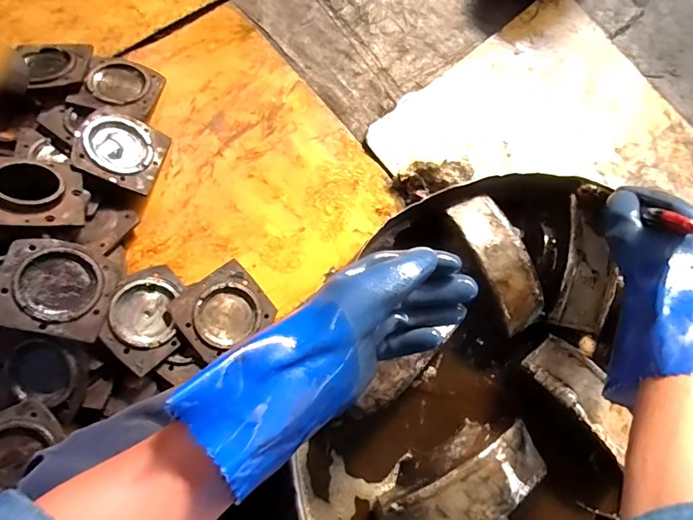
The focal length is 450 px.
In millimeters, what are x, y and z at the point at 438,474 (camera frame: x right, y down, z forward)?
(93, 215, 451)

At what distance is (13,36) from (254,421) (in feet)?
5.154

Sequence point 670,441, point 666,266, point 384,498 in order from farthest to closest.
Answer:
point 384,498 → point 666,266 → point 670,441

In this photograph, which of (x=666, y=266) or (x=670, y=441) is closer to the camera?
(x=670, y=441)

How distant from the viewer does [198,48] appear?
3.645ft

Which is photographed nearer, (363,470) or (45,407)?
(363,470)

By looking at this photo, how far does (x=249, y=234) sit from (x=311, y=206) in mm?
143

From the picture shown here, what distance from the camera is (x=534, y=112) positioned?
3.514ft

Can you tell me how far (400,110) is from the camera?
1.037 meters

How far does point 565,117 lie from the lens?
1.068m

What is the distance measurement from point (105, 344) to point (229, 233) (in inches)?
12.25

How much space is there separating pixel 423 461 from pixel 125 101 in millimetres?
991

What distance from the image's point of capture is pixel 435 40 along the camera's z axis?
1102 mm

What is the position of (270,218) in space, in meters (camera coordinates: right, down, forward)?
(-0.162, -0.089, 0.954)

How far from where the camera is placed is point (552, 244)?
0.536 meters

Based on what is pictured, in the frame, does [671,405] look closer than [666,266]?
Yes

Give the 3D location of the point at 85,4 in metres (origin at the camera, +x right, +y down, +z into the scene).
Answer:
(-0.700, -0.687, 1.207)

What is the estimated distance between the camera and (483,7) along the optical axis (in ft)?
3.725

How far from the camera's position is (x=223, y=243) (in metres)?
0.938

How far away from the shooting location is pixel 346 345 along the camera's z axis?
0.305 metres

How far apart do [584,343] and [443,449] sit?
226mm

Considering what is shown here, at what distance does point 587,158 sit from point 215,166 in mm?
857

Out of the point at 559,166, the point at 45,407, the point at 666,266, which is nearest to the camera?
the point at 666,266
